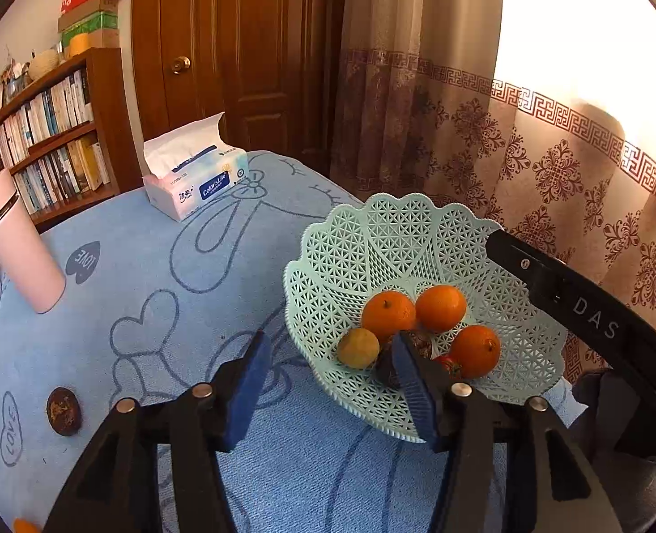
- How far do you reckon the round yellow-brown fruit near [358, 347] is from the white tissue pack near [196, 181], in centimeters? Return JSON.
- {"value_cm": 26.8}
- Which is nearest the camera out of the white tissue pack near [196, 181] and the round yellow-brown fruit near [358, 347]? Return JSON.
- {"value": "round yellow-brown fruit"}
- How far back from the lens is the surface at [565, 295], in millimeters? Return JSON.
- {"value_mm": 76}
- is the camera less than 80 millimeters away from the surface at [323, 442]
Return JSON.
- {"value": false}
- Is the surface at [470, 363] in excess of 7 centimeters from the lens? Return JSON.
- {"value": true}
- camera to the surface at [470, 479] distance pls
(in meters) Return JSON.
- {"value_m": 0.040}
